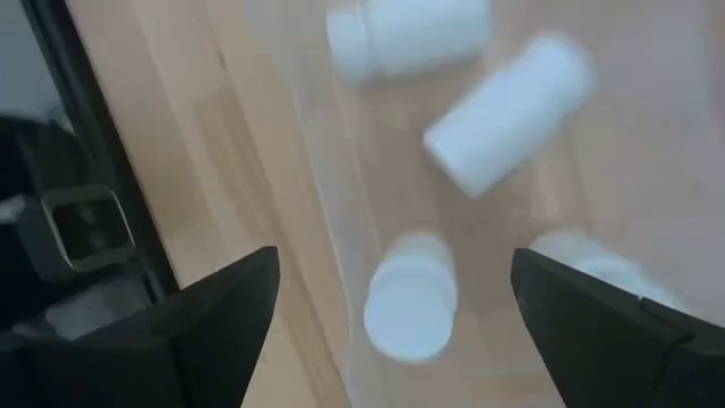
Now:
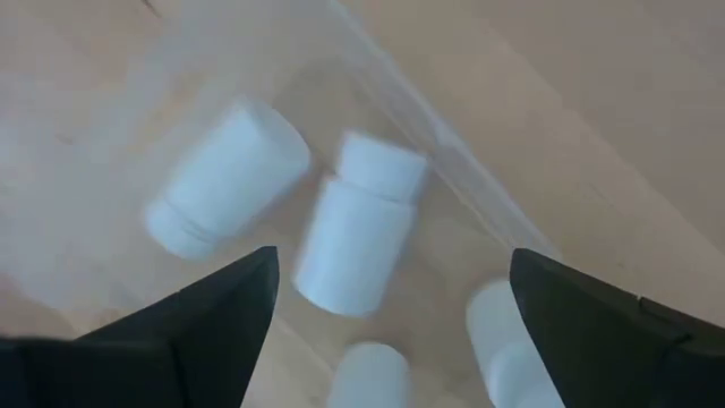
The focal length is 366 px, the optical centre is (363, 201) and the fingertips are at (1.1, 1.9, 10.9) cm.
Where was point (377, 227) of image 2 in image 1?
[524, 126]
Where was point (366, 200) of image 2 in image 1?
[529, 99]
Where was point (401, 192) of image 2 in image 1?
[557, 108]
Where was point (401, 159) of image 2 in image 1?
[572, 80]
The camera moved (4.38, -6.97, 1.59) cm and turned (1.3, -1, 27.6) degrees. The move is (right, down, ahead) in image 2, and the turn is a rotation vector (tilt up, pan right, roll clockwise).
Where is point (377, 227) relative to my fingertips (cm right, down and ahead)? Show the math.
Same point in image 1: (524, 126)
Lens distortion: small
Without the rotation = (524, 126) rotated by (-1.3, 1, -27.6) degrees = (479, 66)
Parallax in y = 66 - 227 = -161 px
Pixels from centre = 66 - 201 = -135 px
Depth = (focal length * move down - pixels from centre * move ahead) / parallax = (366 * (-6.97) - (-135) * 1.59) / (-161) = (-2551.02 - (-214.65)) / (-161) = -2336.37 / (-161) = 14.5 cm
Right of the camera = (x - centre x) * depth / focal length = (377 - 363) * 14.5 / 366 = 0.6 cm
Down from the camera = (y - centre y) * depth / focal length = (227 - 201) * 14.5 / 366 = 1.0 cm
Offset = (right, down, depth) - fingertips = (0.6, 1.0, 14.5) - (1.1, 1.9, 10.9) = (-0.5, -0.9, 3.6) cm
Between the fingers? no
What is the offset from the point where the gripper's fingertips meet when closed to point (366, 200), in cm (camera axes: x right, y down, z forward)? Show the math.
Same point in image 1: (529, 99)
Lens distortion: small
Without the rotation = (529, 99) rotated by (-1.3, 1, -27.6) degrees = (471, 40)
Parallax in y = 40 - 200 = -160 px
Pixels from centre = 40 - 201 = -161 px
Depth = (focal length * move down - pixels from centre * move ahead) / parallax = (366 * (-6.97) - (-161) * 1.59) / (-160) = (-2551.02 - (-255.99)) / (-160) = -2295.03 / (-160) = 14.3 cm
Right of the camera = (x - centre x) * depth / focal length = (366 - 363) * 14.3 / 366 = 0.1 cm
Down from the camera = (y - centre y) * depth / focal length = (200 - 201) * 14.3 / 366 = 0.0 cm
Offset = (right, down, depth) - fingertips = (0.1, 0.0, 14.3) - (1.1, 1.9, 10.9) = (-1.0, -1.9, 3.4) cm
Between the fingers? no
